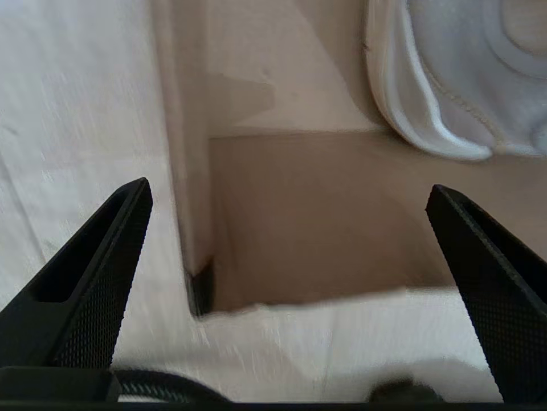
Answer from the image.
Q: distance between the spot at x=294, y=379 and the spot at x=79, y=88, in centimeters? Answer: 29.8 centimeters
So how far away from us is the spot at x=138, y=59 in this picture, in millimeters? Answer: 165 millimeters
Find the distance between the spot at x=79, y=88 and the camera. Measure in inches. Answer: 6.5 inches
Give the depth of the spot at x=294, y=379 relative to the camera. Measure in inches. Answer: 13.4 inches
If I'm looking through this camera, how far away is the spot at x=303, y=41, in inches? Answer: 7.0 inches
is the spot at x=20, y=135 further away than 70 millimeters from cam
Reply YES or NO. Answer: YES
